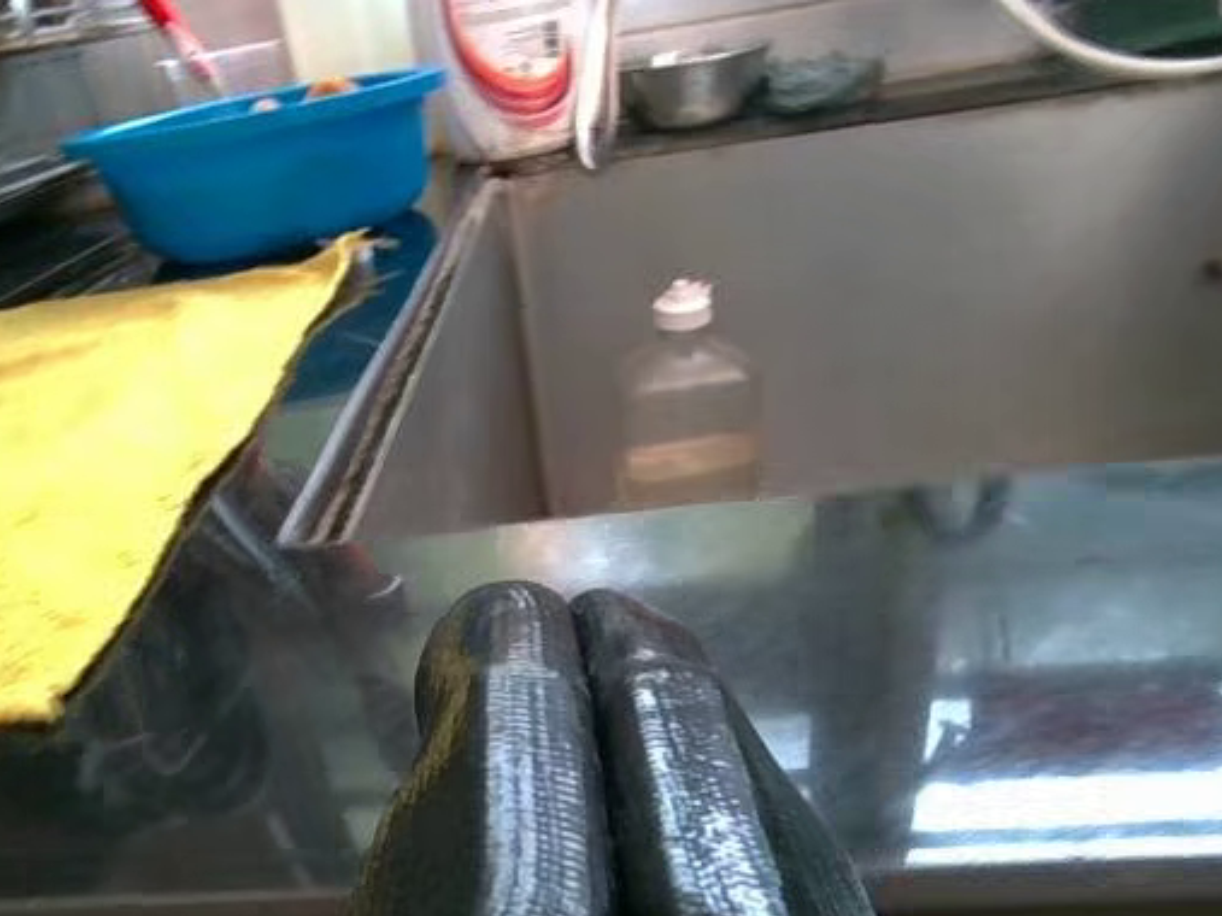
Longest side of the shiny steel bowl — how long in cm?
About 7.6 cm, I think.
